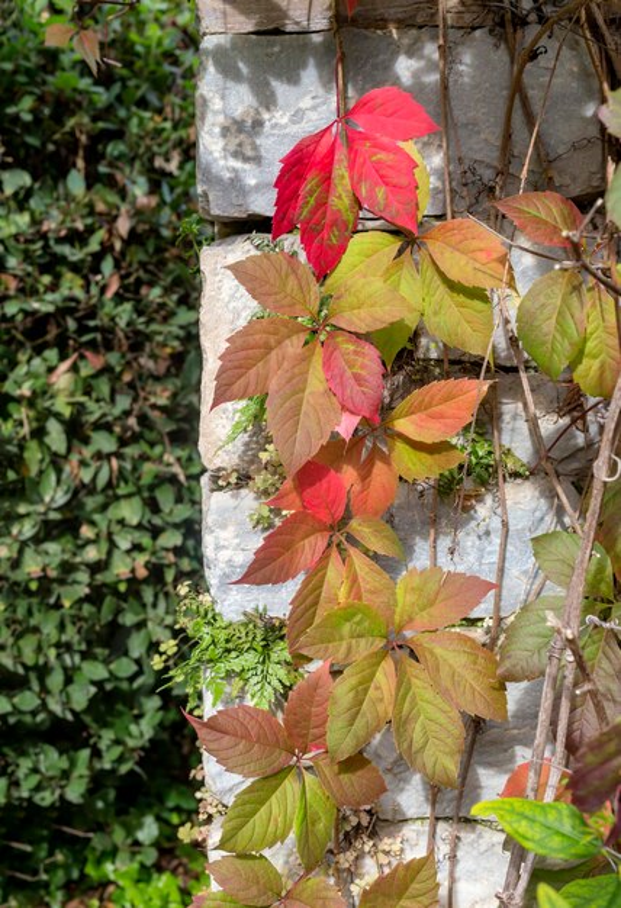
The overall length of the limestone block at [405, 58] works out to 284 mm.
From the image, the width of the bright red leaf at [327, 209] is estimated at 38 mm.
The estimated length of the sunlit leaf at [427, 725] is 91 mm.
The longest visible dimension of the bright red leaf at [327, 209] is 96 mm.
